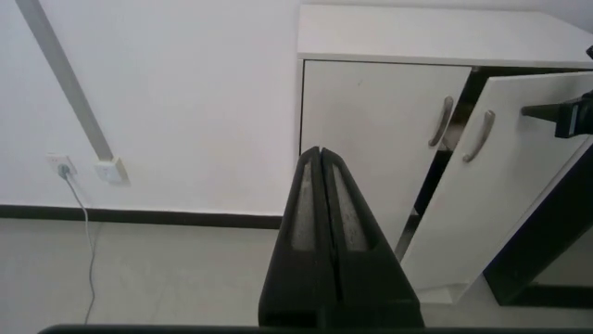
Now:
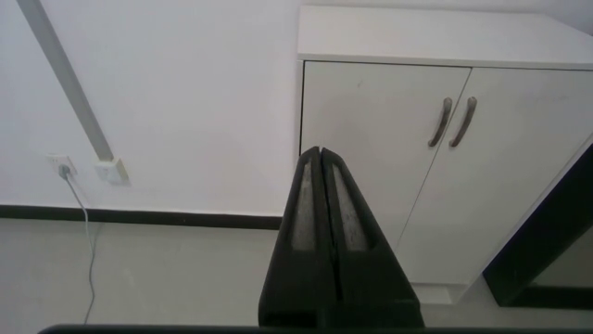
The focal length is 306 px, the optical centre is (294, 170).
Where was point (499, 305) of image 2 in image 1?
[500, 304]
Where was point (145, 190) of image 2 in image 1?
[145, 190]
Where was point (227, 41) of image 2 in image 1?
[227, 40]
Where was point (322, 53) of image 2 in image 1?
[323, 52]
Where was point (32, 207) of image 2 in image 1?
[32, 206]
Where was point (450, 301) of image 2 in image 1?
[451, 300]
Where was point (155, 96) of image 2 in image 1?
[154, 96]
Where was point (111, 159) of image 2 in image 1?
[111, 158]
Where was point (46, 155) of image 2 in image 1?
[46, 154]
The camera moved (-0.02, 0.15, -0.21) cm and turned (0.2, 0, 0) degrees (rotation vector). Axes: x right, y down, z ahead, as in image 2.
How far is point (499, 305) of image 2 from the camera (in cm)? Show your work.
Same point in image 1: (500, 304)
Lens distortion: small
Without the rotation = (500, 304) rotated by (-0.2, 0, 0) degrees = (500, 305)
Disparity in x = 500 - 499 = 1 px, too small to triangulate
Depth by eye ≈ 100.3 cm
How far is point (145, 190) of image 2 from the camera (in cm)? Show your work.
Same point in image 1: (145, 190)
Lens distortion: small
Without the rotation = (145, 190) rotated by (-0.2, 0, 0) degrees = (145, 191)
Disparity in y = 191 - 190 = 1 px, too small to triangulate
Depth by eye ≈ 107.5 cm
